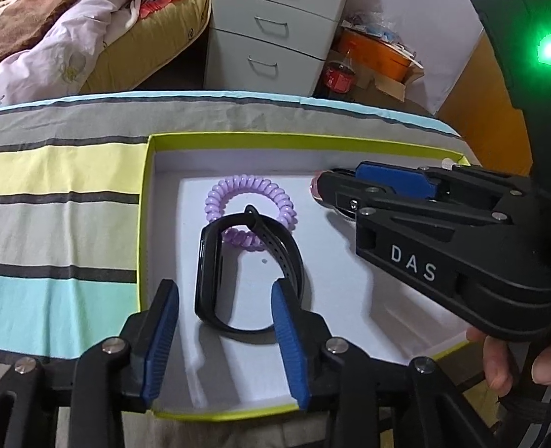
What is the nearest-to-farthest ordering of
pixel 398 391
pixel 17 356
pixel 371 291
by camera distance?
pixel 398 391
pixel 17 356
pixel 371 291

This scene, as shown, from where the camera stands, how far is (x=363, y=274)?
188mm

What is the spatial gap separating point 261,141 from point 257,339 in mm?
120

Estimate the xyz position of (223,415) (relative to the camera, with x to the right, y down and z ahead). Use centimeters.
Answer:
(-1.7, 7.4, 9.9)

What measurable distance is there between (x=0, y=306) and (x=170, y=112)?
0.190m

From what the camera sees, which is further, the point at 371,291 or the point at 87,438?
the point at 371,291

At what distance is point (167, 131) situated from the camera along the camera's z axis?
0.211m

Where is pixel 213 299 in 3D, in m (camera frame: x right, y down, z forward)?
(-0.029, 0.036, 0.139)

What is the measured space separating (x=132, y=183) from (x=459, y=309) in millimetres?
187

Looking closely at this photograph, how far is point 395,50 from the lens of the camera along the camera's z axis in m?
0.976

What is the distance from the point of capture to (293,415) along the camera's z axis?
0.443 ft

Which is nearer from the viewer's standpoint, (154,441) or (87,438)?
(87,438)

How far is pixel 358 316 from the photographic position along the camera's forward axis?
172mm

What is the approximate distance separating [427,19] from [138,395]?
1.463 m

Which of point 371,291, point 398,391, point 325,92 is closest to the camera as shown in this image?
point 398,391

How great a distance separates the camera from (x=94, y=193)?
0.547 ft

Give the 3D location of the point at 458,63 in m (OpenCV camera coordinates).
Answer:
(0.880, -0.703, 1.071)

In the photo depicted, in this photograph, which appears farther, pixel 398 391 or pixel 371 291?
pixel 371 291

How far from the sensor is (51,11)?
36.8 cm

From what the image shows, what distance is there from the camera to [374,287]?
18.5 cm

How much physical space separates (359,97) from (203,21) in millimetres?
663

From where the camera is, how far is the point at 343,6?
2.269ft

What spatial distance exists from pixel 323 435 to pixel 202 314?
0.310 feet
